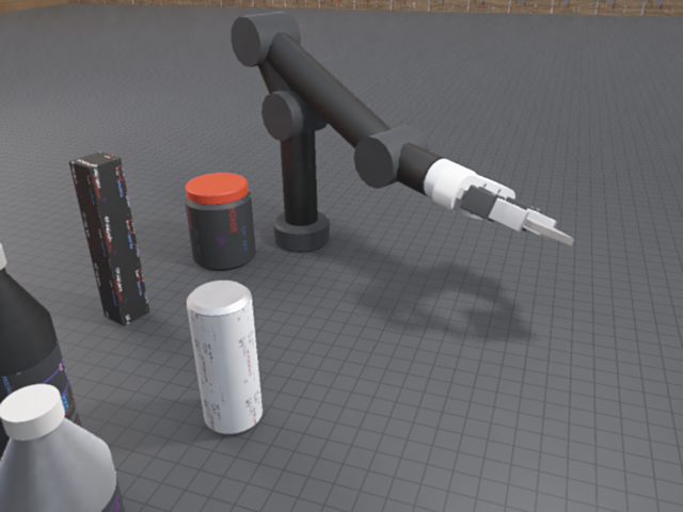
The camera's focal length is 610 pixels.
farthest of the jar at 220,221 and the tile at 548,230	The jar.
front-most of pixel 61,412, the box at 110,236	Pixel 61,412.
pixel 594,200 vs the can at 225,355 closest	The can at 225,355.
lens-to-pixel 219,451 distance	532 millimetres.
